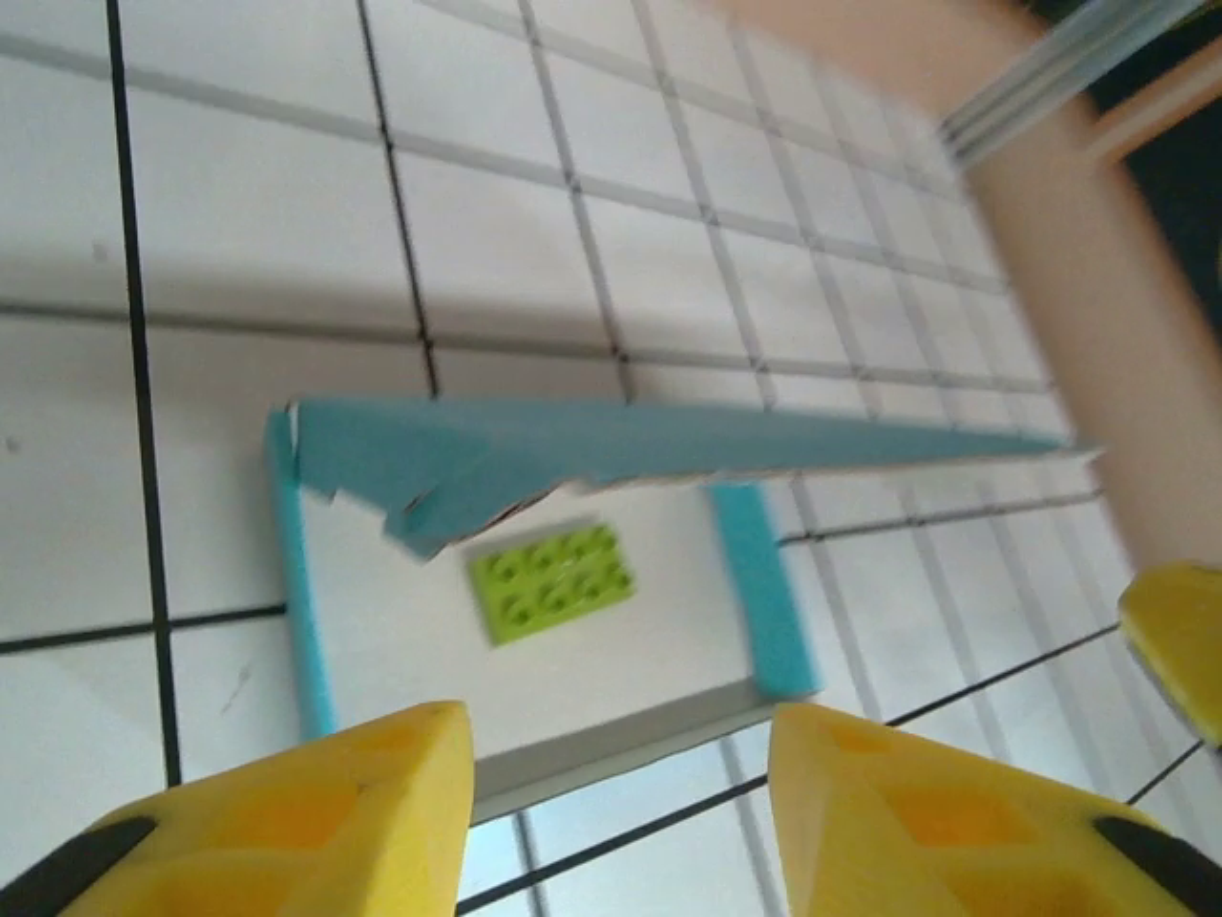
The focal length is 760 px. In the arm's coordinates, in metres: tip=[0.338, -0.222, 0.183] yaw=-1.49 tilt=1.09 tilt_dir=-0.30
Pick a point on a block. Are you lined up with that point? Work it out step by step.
Block: pixel (531, 587)
Where the gripper would land, going straight down: (269, 815)
Error right in the image ~ 0.074 m
Error up in the image ~ 0.081 m
Image right, in the arm's axes = (cos(yaw), sin(yaw)) = (cos(-1.49), sin(-1.49)) = (0.081, -0.997)
Image up, in the arm's axes = (-sin(yaw), cos(yaw)) = (0.997, 0.081)
Move = error right * image right + error up * image up = 0.074 * (0.081, -0.997) + 0.081 * (0.997, 0.081) = (0.087, -0.067) m
Target = tip + move = (0.338, -0.222) + (0.087, -0.067) = (0.425, -0.289) m
Length of the move = sqrt(0.087**2 + (-0.067)**2) = 0.110 m
Lined up (within 0.02 m)? 0.110 >= 0.02, so no
